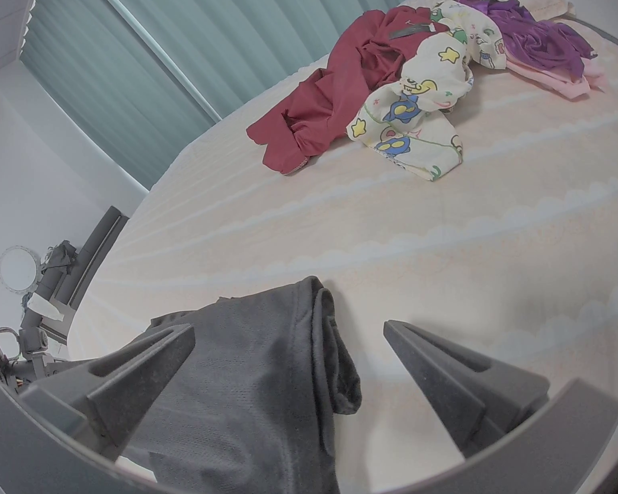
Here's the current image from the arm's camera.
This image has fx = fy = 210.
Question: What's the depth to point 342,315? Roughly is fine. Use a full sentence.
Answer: Looking through the camera, point 342,315 is about 14 centimetres away.

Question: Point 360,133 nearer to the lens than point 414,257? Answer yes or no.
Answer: no

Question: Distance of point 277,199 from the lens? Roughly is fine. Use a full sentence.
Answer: From the viewpoint of this photo, point 277,199 is 26 centimetres away.

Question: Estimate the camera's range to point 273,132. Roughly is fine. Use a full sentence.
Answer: The photo places point 273,132 at a depth of 28 centimetres.

